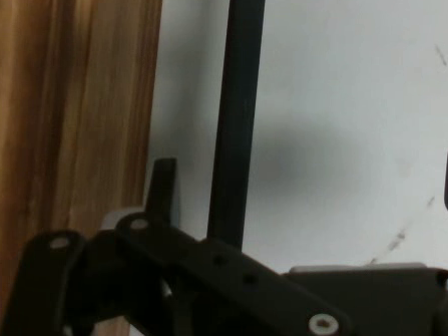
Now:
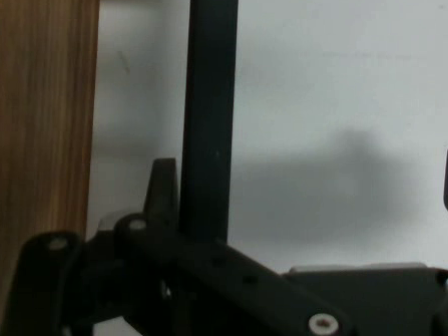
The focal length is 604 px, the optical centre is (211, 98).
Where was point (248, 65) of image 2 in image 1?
out of view
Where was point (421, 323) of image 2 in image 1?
on the gripper
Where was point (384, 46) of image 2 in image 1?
out of view
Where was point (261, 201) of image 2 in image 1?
out of view
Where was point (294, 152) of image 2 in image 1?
out of view
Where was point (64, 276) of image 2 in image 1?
on the gripper
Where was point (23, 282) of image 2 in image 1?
on the gripper
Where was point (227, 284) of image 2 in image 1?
on the gripper
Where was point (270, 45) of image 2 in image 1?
out of view
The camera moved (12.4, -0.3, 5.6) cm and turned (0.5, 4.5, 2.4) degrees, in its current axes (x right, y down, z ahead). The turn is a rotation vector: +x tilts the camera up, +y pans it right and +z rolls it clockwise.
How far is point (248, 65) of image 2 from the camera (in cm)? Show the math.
Match in image 1: out of view, so can't triangulate
Depth by eye ~ 24.7 cm
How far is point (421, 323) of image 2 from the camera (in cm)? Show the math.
Match in image 1: it moves with the camera, so can't triangulate
Depth by eye ~ 10.2 cm
